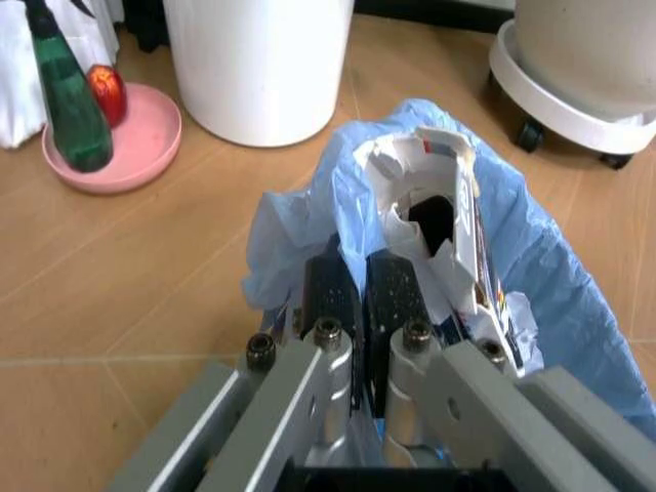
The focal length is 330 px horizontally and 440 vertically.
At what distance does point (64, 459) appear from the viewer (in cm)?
34.7

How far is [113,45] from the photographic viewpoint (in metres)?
0.672

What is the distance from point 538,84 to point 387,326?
824mm

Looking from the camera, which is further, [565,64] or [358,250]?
[565,64]

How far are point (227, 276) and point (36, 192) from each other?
1.015 feet

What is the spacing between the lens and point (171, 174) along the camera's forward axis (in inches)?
22.10

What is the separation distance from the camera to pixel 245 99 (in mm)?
554

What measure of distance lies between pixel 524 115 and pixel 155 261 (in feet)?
2.904

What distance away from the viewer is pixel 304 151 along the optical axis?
646 mm

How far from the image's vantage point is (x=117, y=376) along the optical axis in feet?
1.294

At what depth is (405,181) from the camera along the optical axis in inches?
5.52

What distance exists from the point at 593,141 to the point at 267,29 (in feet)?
2.265

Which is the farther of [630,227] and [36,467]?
[630,227]

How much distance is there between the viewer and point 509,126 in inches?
32.07

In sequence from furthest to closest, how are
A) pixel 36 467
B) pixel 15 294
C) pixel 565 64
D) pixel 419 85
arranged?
pixel 419 85, pixel 565 64, pixel 15 294, pixel 36 467

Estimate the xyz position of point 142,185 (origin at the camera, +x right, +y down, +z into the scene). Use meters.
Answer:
(-0.296, -0.074, 0.538)

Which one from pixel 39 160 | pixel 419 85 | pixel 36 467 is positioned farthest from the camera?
pixel 419 85

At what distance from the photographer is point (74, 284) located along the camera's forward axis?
17.38 inches

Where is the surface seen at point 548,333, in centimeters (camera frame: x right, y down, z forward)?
(15.3, 4.5, 22.6)

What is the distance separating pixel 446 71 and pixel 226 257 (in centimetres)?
72.6

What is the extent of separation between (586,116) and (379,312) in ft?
2.658

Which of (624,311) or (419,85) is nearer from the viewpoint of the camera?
(624,311)

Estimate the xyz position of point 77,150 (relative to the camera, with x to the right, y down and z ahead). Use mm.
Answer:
(-368, -106, 490)
